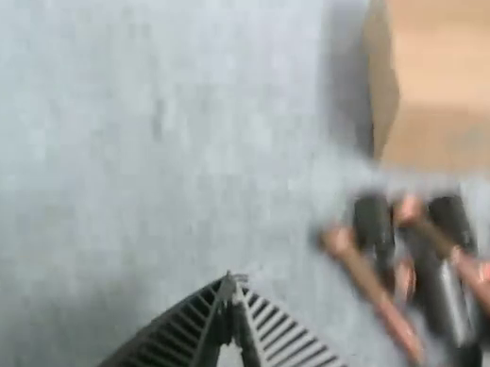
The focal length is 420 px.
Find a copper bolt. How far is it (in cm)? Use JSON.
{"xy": [337, 239], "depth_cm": 21.3}
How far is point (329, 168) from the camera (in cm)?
24.6
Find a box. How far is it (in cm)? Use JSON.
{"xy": [463, 64], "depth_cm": 28.3}
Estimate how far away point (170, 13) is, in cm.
32.3
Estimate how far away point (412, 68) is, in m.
0.28
